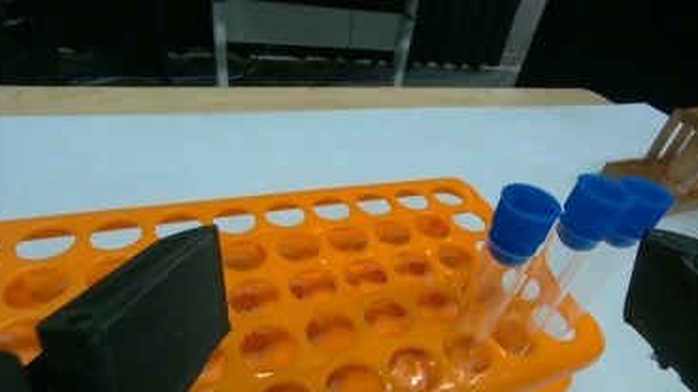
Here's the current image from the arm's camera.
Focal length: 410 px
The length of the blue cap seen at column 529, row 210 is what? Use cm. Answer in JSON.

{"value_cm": 2}

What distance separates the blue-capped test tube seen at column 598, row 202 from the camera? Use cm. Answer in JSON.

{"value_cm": 11}

